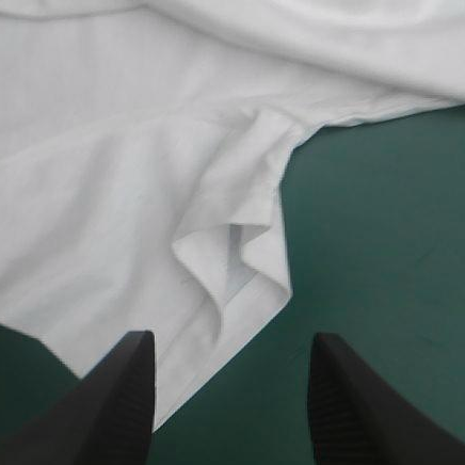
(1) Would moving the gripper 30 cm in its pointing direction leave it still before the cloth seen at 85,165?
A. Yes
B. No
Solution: B. No
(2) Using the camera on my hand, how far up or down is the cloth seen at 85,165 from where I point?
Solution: 0.4 cm up
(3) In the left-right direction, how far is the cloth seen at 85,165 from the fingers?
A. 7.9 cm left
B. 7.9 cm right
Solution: A. 7.9 cm left
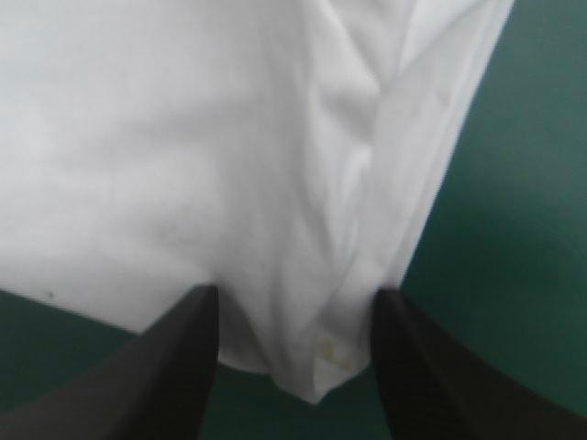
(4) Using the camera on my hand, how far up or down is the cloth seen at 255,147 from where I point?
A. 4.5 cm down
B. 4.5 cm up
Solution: B. 4.5 cm up
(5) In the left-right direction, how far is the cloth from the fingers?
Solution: 1.1 cm left
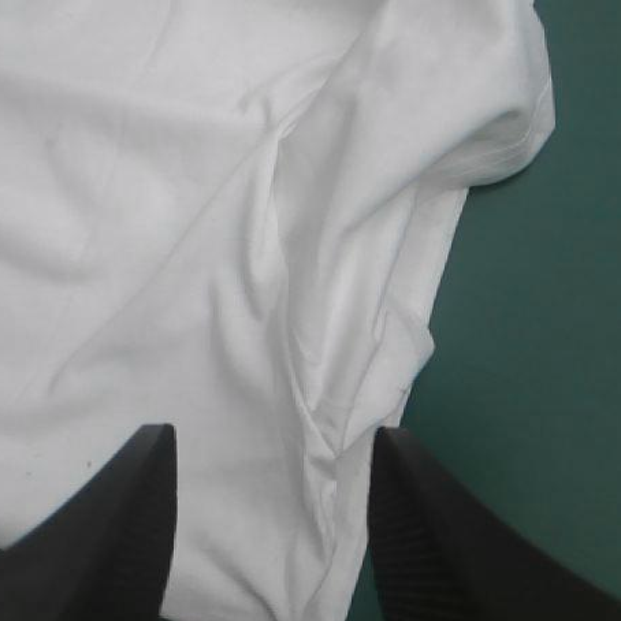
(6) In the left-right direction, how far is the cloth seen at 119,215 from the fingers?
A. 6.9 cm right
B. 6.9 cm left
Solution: B. 6.9 cm left
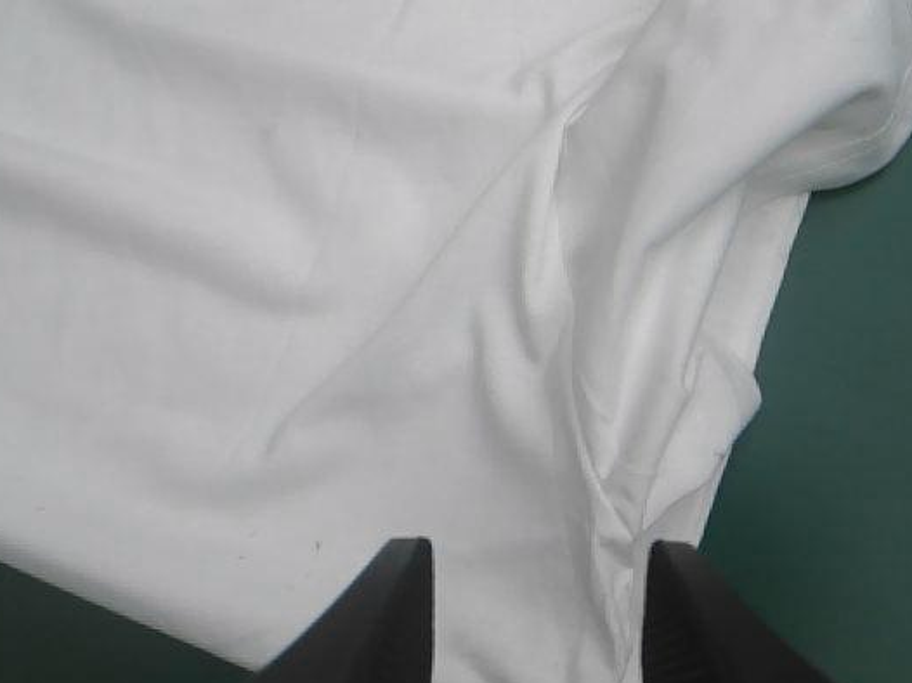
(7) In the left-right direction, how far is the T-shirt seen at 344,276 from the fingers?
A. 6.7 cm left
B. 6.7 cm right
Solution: A. 6.7 cm left
